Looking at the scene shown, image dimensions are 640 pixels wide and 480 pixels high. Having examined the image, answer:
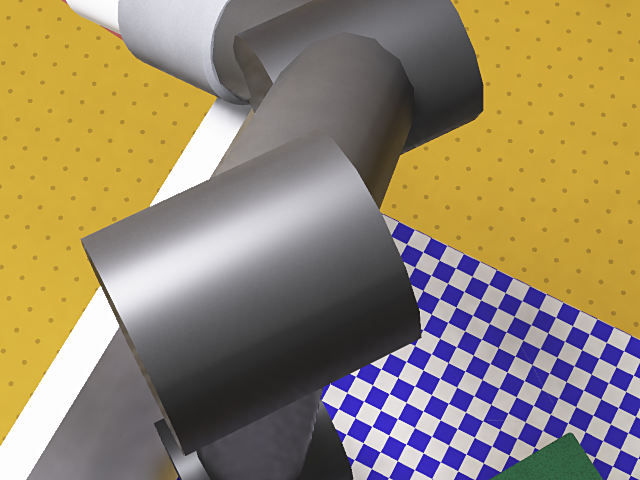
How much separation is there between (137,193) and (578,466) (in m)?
0.978

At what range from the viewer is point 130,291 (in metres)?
0.467

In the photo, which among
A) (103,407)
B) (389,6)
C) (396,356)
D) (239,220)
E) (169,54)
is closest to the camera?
(239,220)

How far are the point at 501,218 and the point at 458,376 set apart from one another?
0.813 meters

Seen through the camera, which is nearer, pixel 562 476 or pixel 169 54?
pixel 169 54

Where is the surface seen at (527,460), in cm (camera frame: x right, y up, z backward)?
(14.3, -15.2, -99.8)

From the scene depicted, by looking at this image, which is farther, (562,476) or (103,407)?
(562,476)

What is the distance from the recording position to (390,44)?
0.654m

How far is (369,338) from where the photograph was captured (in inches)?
19.17

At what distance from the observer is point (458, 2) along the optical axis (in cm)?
196.0

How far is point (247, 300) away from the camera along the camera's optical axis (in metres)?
0.469

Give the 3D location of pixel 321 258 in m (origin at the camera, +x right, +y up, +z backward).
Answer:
(0.000, -0.006, -0.473)

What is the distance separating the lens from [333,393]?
104.9 centimetres

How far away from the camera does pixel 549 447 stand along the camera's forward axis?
1001 millimetres

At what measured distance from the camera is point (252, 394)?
18.84 inches

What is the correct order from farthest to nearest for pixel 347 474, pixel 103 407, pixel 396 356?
pixel 396 356 → pixel 347 474 → pixel 103 407

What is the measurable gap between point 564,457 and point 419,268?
0.181 metres

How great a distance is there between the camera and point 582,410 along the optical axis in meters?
1.045

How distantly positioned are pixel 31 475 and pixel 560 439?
41.8cm

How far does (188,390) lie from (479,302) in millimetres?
627

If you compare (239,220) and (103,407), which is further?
(103,407)

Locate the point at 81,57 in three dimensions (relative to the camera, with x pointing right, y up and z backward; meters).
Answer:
(-0.318, 0.243, -1.927)

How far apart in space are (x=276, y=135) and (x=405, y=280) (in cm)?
10.1
